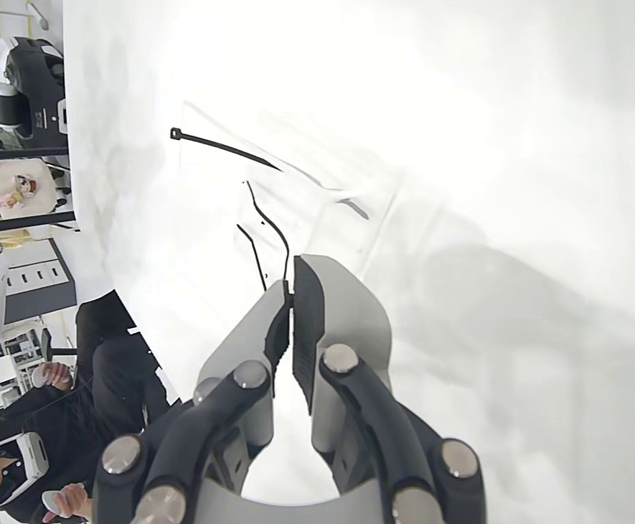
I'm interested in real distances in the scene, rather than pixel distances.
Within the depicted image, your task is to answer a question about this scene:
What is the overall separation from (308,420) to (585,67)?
0.221 m

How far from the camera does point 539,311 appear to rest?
11.6 centimetres

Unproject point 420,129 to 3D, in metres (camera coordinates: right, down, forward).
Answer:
(0.038, -0.048, 0.127)

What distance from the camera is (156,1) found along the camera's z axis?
0.708ft

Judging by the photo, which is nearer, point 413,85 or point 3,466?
point 413,85

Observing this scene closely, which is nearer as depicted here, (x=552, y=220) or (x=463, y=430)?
(x=552, y=220)

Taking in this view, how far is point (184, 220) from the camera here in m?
0.265

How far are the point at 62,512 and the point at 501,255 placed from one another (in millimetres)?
1420

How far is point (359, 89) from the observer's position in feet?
0.455

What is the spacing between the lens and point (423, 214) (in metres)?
0.135

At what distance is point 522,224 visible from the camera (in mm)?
113

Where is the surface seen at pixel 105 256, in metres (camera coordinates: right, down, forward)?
(-0.274, -0.004, 0.428)

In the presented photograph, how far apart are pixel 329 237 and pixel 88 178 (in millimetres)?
371

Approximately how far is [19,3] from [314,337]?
3603 millimetres

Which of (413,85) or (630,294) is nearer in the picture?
(630,294)

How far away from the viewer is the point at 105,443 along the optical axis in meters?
1.100

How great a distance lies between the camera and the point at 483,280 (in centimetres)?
12.7
